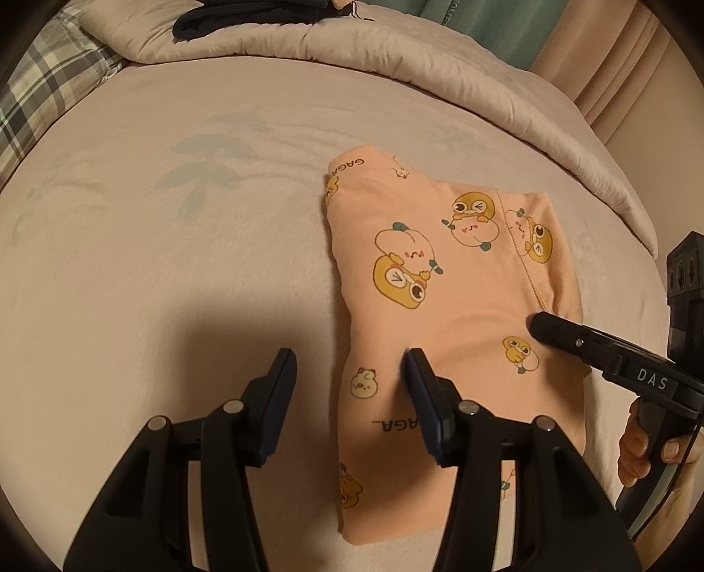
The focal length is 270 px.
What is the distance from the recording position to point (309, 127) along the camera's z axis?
213 millimetres

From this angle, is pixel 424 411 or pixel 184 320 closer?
pixel 424 411

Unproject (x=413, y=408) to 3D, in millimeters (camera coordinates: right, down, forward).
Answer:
(26, 47, 104)

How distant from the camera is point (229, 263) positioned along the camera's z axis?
13.9 centimetres

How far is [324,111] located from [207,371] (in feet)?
0.844

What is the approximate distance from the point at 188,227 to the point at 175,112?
0.564 feet

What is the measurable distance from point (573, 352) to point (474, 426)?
104 mm

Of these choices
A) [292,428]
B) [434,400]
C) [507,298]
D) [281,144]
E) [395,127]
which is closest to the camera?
[434,400]

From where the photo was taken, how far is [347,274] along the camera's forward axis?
13.4 cm

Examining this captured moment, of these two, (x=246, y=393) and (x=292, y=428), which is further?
(x=292, y=428)

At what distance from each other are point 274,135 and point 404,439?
0.235 m

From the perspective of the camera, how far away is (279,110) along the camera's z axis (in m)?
0.219

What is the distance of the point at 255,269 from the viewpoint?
0.142 meters

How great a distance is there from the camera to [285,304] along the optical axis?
0.452 feet

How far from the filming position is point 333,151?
20.3 cm

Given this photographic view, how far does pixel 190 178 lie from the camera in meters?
0.158

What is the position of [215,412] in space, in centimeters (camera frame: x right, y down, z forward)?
(-4.2, 3.7, 7.2)
